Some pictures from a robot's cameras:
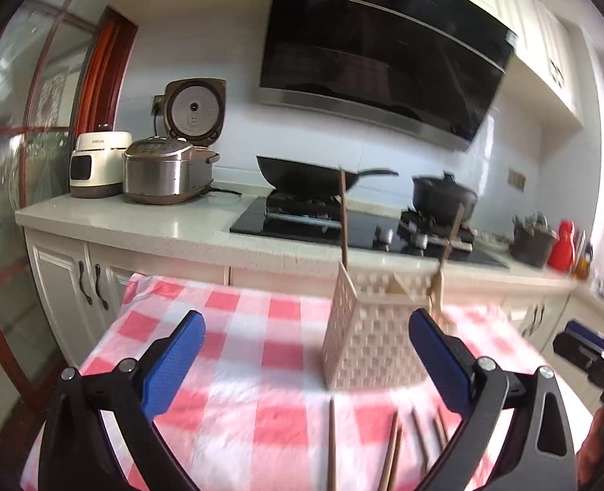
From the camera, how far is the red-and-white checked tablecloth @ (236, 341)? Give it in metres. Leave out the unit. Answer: 0.333
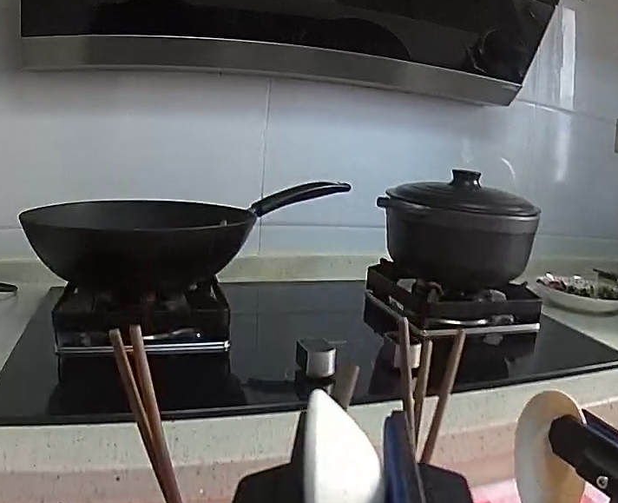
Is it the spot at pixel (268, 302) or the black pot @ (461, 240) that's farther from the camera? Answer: spot at pixel (268, 302)
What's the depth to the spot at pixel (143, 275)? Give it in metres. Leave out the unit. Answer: 0.583
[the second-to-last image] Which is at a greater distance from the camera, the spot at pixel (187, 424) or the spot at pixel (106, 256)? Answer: spot at pixel (106, 256)
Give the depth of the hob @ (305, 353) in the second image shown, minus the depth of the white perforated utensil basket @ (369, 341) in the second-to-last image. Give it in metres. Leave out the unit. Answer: 0.308
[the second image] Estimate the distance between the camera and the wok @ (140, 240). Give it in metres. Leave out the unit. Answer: 0.540
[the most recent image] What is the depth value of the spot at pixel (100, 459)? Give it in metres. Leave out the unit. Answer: 0.383
